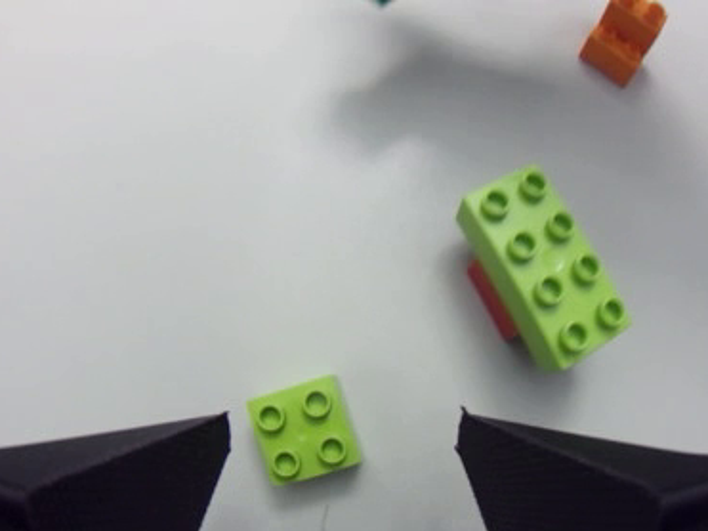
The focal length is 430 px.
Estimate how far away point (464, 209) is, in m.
0.133
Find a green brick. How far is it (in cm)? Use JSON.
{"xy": [298, 417], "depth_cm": 13.8}
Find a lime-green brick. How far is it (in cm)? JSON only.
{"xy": [544, 268], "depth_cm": 12.2}
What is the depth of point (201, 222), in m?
0.176
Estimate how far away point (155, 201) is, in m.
0.180
